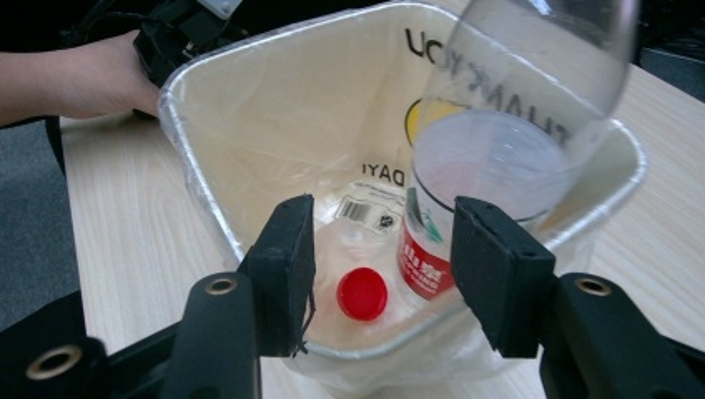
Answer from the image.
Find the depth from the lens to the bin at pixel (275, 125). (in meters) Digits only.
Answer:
0.219
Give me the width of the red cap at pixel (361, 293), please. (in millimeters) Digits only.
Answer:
30
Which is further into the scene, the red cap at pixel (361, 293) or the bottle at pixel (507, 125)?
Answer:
red cap
